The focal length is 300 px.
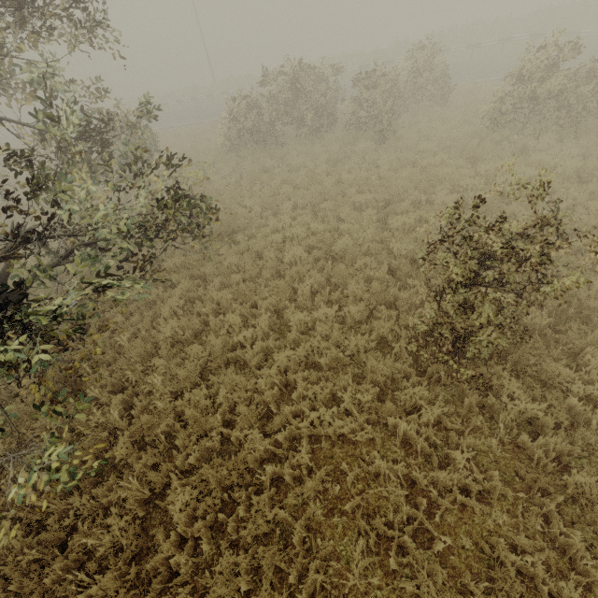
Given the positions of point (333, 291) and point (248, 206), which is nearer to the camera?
point (333, 291)

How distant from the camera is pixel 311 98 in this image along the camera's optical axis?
49.2 feet

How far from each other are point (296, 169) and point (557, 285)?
37.9ft

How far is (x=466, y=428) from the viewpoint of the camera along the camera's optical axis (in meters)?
4.61

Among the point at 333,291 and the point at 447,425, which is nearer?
the point at 447,425

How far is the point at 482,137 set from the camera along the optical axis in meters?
11.5

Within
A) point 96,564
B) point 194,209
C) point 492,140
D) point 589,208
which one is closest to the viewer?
point 96,564

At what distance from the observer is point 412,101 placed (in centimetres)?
1695

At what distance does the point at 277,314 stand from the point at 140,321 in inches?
145

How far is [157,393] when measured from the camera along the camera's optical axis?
18.0 ft

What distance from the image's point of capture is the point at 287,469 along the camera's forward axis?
14.3 ft

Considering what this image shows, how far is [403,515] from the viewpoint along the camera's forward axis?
3.83 m

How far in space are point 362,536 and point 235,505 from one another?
1849 mm

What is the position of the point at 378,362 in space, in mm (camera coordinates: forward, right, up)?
(5750, 1536, -1213)

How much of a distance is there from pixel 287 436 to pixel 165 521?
2148mm

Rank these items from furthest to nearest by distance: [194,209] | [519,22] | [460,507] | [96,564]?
1. [519,22]
2. [194,209]
3. [96,564]
4. [460,507]

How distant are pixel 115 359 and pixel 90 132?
5.61m

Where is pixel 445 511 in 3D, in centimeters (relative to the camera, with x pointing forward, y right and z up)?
(394, 193, -280)

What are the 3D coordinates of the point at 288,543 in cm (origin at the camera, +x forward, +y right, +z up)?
(402, -14, -329)

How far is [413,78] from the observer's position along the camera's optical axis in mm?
15617

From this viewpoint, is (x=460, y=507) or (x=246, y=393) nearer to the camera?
(x=460, y=507)

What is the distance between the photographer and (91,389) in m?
5.85

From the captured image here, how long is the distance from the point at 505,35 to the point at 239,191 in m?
29.1
